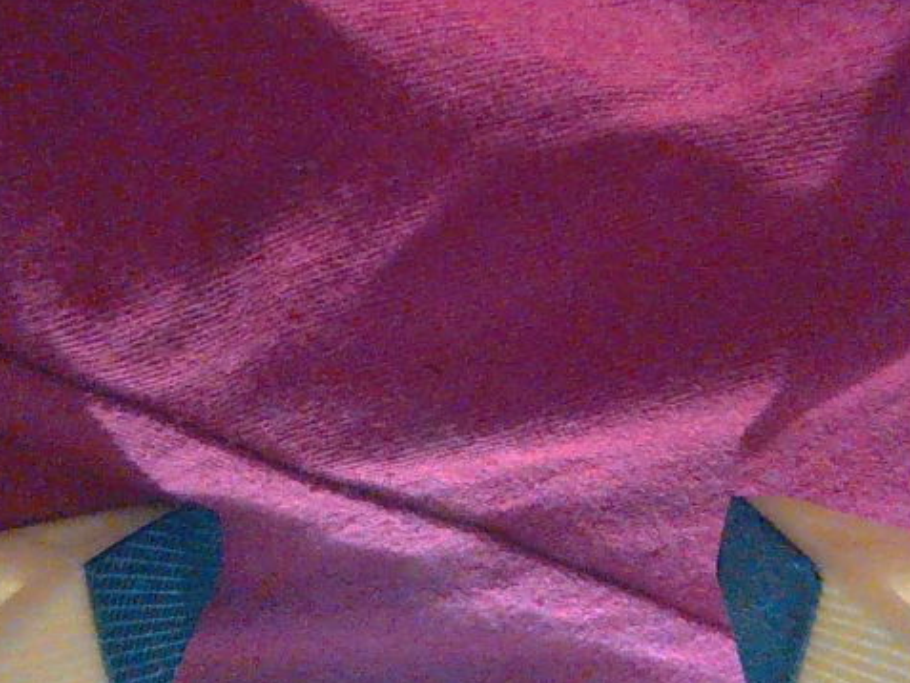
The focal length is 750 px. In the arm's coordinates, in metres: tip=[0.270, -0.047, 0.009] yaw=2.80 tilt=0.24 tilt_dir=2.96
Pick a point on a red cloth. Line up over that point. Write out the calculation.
Red cloth: at (455, 189)
Going straight down, the gripper lands at: (453, 485)
Offset right in the picture ≈ -0.001 m
Offset up in the picture ≈ 0.043 m
Picture right, in the arm's axes = (cos(yaw), sin(yaw)) = (cos(2.80), sin(2.80)) = (-0.942, 0.335)
Picture up, in the arm's axes = (-sin(yaw), cos(yaw)) = (-0.335, -0.942)
Move = offset right * picture right + offset up * picture up = -0.001 * (-0.942, 0.335) + 0.043 * (-0.335, -0.942) = (-0.013, -0.041) m
Goal = tip + move = (0.270, -0.047) + (-0.013, -0.041) = (0.257, -0.088) m
Length of the move = sqrt((-0.013)^2 + (-0.041)^2) = 0.043 m
Already lined up (within 0.02 m)? 0.043 >= 0.02, so no
